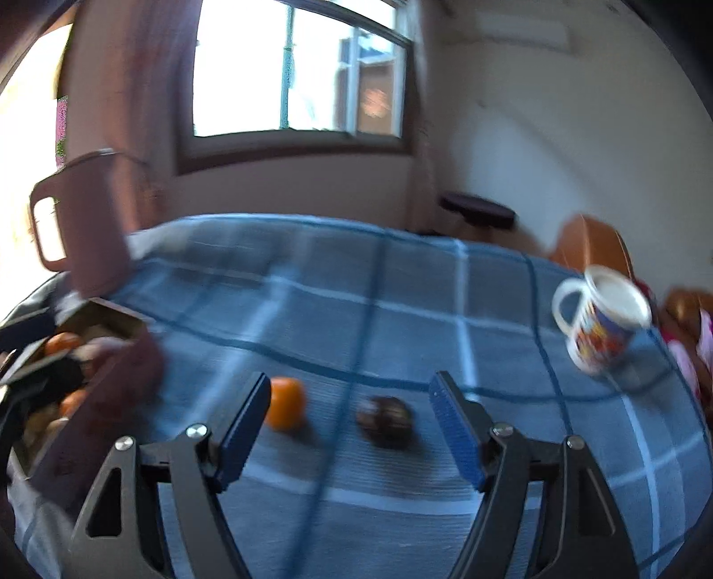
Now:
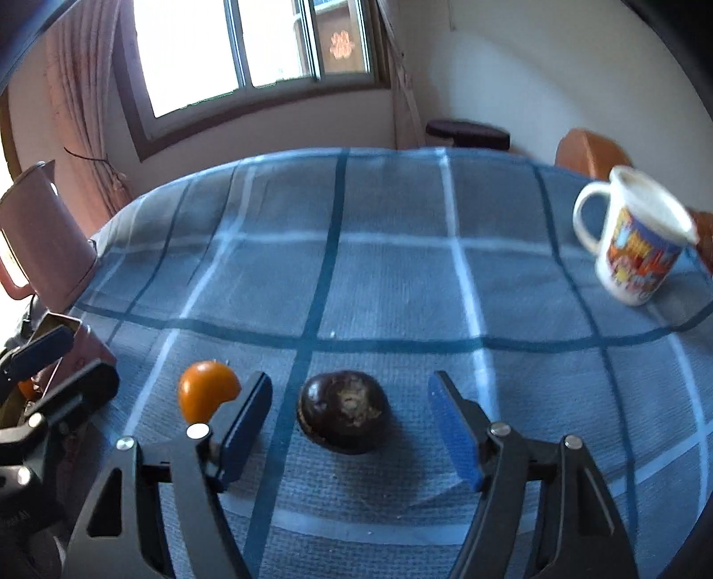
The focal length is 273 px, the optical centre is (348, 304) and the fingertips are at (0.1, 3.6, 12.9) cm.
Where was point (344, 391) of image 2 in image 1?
[391, 407]
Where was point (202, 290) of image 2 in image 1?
[264, 322]
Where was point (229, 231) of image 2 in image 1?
[285, 277]
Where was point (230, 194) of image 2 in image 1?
[287, 245]
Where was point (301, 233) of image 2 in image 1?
[346, 293]
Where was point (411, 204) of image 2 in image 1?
[432, 285]
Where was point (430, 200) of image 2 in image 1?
[446, 284]
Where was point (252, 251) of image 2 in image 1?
[305, 299]
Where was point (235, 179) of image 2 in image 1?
[291, 233]
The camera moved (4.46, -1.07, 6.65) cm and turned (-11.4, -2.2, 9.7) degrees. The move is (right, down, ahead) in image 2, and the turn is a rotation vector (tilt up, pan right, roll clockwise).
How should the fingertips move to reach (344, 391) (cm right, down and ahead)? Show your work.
Match in image 1: (391, 407)
Lens distortion: small
Without the rotation = (391, 407) rotated by (11.4, 2.2, -9.7) degrees = (411, 340)
Parallax in x = 411 − 344 = 67 px
Pixels from centre = 411 − 348 = 63 px
Depth = (focal length × move right − pixels from centre × move ahead) / parallax = (273 × 4.46 − 63 × 6.65) / 67 = (1217.58 − 418.95) / 67 = 798.63 / 67 = 11.9 cm
Right of the camera = (x − centre x) × depth / focal length = (344 − 348) × 11.9 / 273 = -0.2 cm
Down from the camera = (y − centre y) × depth / focal length = (391 − 304) × 11.9 / 273 = 3.8 cm
From the fingertips = (right, down, depth) − fingertips = (-0.2, 3.8, 11.9) − (0.1, 3.6, 12.9) = (-0.3, 0.2, -1.0) cm
Between the fingers? yes
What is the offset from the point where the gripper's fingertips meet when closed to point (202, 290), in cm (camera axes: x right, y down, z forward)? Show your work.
Match in image 1: (264, 322)
Lens distortion: too large to triangulate
Depth ≈ 20.6 cm
Right of the camera ≈ -12.2 cm
Down from the camera ≈ -1.2 cm
From the fingertips = (right, down, depth) − fingertips = (-12.2, -1.2, 20.6) − (0.1, 3.6, 12.9) = (-12.3, -4.8, 7.7) cm
Between the fingers? no
